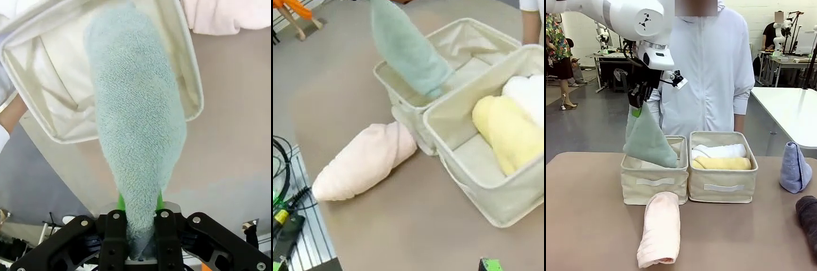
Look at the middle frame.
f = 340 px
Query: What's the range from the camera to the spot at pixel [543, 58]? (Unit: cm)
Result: 63.0 cm or so.
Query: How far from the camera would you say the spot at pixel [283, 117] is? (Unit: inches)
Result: That's 110.4 in.
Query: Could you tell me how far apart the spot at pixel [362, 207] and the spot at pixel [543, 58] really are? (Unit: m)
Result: Estimated: 0.483 m.
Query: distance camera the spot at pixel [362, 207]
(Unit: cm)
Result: It's about 71.2 cm away.
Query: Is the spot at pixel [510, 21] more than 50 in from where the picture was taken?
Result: Yes.
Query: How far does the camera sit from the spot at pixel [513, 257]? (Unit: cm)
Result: Maybe 52.7 cm.
